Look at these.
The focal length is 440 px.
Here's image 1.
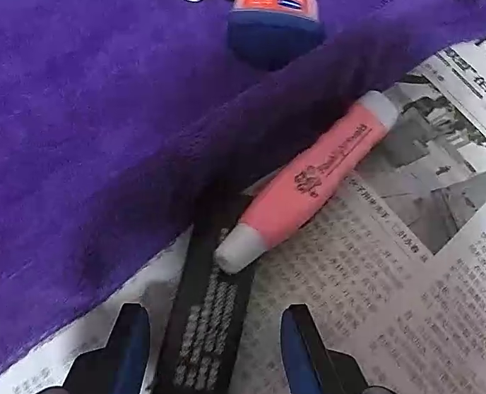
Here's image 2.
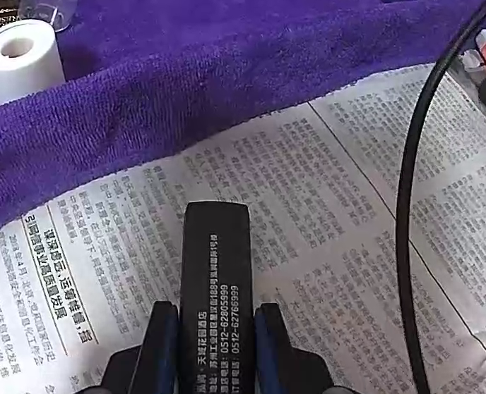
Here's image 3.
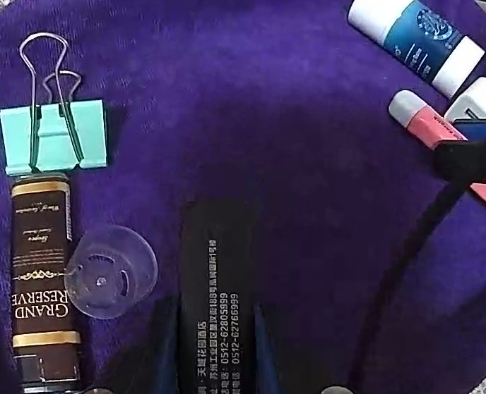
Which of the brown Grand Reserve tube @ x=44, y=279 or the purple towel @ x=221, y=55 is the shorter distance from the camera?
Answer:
the brown Grand Reserve tube
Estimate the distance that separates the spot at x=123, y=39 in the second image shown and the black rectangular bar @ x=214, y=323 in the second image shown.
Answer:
5.2 inches
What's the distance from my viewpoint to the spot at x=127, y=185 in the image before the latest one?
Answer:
5.8 inches
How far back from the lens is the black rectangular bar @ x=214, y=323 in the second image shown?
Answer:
4.4 inches
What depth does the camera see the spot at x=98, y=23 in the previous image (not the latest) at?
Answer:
7.2 inches
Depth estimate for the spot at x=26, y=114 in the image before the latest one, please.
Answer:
4.5 inches
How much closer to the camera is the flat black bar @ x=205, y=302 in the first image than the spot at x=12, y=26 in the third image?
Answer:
1.6 inches
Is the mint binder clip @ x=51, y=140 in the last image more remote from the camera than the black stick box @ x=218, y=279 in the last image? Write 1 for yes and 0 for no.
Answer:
1
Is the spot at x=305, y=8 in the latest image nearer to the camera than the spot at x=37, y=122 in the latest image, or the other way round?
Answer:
the spot at x=37, y=122 in the latest image
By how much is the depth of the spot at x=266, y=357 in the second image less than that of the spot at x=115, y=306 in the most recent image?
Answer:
1.6 inches
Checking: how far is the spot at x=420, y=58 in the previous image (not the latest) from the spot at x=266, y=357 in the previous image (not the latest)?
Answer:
7.0 inches
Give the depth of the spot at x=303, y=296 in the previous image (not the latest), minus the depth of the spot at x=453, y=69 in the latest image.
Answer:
-2.6 inches
